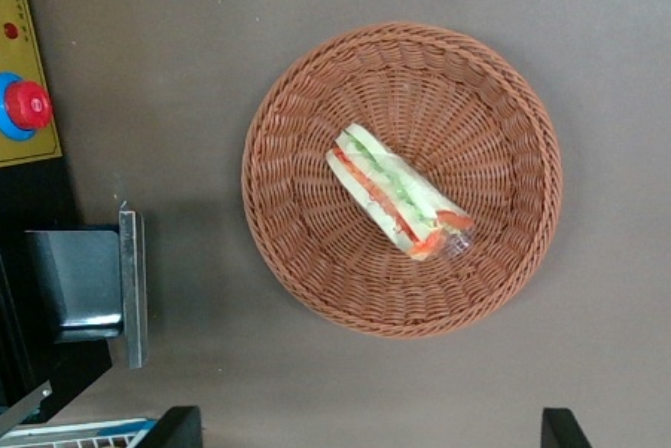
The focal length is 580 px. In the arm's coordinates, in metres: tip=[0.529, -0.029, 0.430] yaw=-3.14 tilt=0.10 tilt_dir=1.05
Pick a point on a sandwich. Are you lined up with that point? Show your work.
Sandwich: at (395, 191)
Spot straight below the gripper: (421, 198)
Gap right in the image ≈ -0.023 m
Gap up in the image ≈ 0.004 m
Image right, in the arm's axes = (cos(yaw), sin(yaw)) = (cos(-3.14), sin(-3.14)) = (-1.000, -0.002)
Image up, in the arm's axes = (-sin(yaw), cos(yaw)) = (0.002, -1.000)
Move = gap right × image right + gap up × image up = -0.023 × (-1.000, -0.002) + 0.004 × (0.002, -1.000) = (0.023, -0.004) m
Goal = tip + move = (0.529, -0.029) + (0.023, -0.004) = (0.552, -0.033) m
Distance to move = √(0.023² + (-0.004)²) = 0.023 m
Lined up (within 0.02 m)? 0.023 ≥ 0.02, so no
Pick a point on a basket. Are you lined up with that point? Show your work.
Basket: at (514, 151)
Spot straight below the gripper: (421, 198)
Gap right in the image ≈ 0.085 m
Gap up in the image ≈ 0.029 m
Image right, in the arm's axes = (cos(yaw), sin(yaw)) = (cos(-3.14), sin(-3.14)) = (-1.000, -0.002)
Image up, in the arm's axes = (-sin(yaw), cos(yaw)) = (0.002, -1.000)
Move = gap right × image right + gap up × image up = 0.085 × (-1.000, -0.002) + 0.029 × (0.002, -1.000) = (-0.085, -0.029) m
Goal = tip + move = (0.529, -0.029) + (-0.085, -0.029) = (0.444, -0.058) m
Distance to move = √((-0.085)² + (-0.029)²) = 0.090 m
Lined up (within 0.02 m)? 0.090 ≥ 0.02, so no
